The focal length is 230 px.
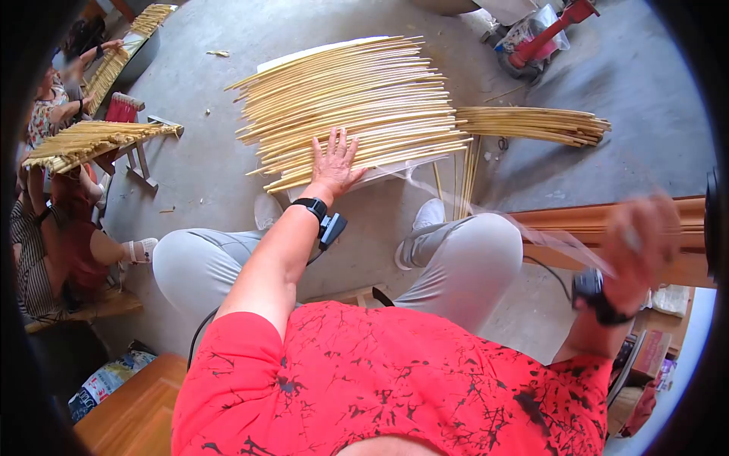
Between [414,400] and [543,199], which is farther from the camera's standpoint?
[543,199]

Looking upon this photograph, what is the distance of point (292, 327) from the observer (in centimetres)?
22.4

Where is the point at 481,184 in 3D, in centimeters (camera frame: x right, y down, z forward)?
(46.2, -16.3, 84.1)

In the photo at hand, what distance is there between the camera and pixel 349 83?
52.0cm

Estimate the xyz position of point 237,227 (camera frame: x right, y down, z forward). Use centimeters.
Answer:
(-41.7, 0.8, 67.8)

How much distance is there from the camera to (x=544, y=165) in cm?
54.3

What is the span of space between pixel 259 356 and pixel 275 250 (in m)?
0.16

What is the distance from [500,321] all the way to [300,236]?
0.99 m

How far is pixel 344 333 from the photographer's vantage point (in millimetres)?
214

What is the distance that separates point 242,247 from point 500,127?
0.81 meters

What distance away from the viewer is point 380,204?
0.75 meters

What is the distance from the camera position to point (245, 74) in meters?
0.71

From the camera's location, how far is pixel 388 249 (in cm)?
76.2

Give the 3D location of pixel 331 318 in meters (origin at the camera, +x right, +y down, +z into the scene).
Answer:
(-0.037, 0.098, 0.231)

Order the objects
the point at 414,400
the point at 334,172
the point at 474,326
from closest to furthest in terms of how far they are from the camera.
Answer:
the point at 414,400 → the point at 474,326 → the point at 334,172

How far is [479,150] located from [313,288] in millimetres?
822

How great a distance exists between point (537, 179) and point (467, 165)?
1.037 ft

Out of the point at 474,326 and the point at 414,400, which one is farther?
the point at 474,326

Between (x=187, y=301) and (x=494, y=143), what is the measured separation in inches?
43.99

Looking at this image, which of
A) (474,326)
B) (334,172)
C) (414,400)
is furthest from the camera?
(334,172)

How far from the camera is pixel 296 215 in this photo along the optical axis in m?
0.36

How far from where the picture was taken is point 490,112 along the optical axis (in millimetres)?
634
